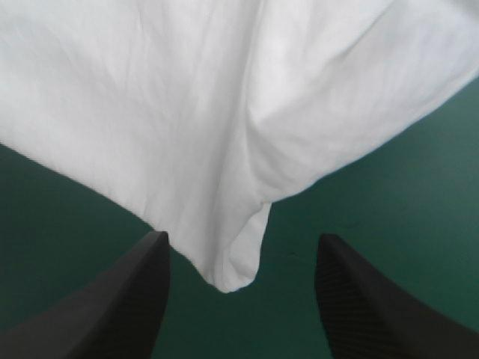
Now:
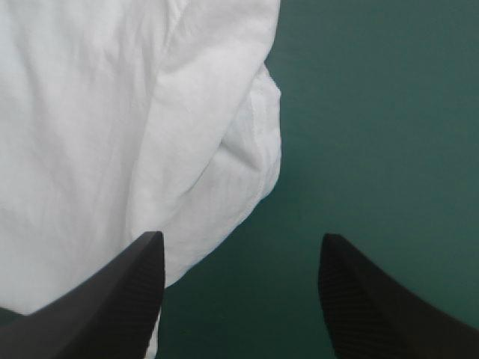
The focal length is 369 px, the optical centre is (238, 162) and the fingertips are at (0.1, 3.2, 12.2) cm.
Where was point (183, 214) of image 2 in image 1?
[336, 88]
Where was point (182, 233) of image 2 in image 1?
[329, 121]
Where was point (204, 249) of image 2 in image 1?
[352, 153]
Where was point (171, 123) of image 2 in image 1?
out of view
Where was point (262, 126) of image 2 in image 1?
out of view
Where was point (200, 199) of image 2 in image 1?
[370, 63]
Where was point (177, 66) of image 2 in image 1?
out of view
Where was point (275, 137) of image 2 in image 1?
out of view
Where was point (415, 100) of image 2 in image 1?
out of view
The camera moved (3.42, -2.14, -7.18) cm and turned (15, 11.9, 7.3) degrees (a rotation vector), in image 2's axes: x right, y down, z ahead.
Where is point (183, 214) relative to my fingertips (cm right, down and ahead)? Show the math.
Same point in image 1: (336, 88)
Lens distortion: small
With the camera's turn undone = (336, 88) rotated by (-15, -11.9, -7.3) degrees = (252, 180)
Parallax in x = 252 - 183 = 69 px
Pixels from centre = 252 - 238 = 14 px
Depth = (focal length * move right - pixels from centre * move ahead) / parallax = (369 * 3.42 - 14 * (-7.18)) / 69 = (1261.98 - (-100.52)) / 69 = 1362.5 / 69 = 19.7 cm
Right of the camera = (x - centre x) * depth / focal length = (183 - 238) * 19.7 / 369 = -2.9 cm
Down from the camera = (y - centre y) * depth / focal length = (214 - 162) * 19.7 / 369 = 2.8 cm
From the fingertips = (right, down, depth) - fingertips = (-2.9, 2.8, 19.7) - (0.1, 3.2, 12.2) = (-3.0, -0.4, 7.5) cm
Between the fingers? no
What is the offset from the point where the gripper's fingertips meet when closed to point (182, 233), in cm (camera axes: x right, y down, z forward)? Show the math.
Same point in image 1: (329, 121)
Lens distortion: small
With the camera's turn undone = (329, 121) rotated by (-15, -11.9, -7.3) degrees = (251, 212)
Parallax in x = 251 - 182 = 69 px
Pixels from centre = 251 - 238 = 13 px
Depth = (focal length * move right - pixels from centre * move ahead) / parallax = (369 * 3.42 - 13 * (-7.18)) / 69 = (1261.98 - (-93.34)) / 69 = 1355.32 / 69 = 19.6 cm
Right of the camera = (x - centre x) * depth / focal length = (182 - 238) * 19.6 / 369 = -3.0 cm
Down from the camera = (y - centre y) * depth / focal length = (233 - 162) * 19.6 / 369 = 3.8 cm
From the fingertips = (right, down, depth) - fingertips = (-3.0, 3.8, 19.6) - (0.1, 3.2, 12.2) = (-3.1, 0.6, 7.4) cm
Between the fingers? no
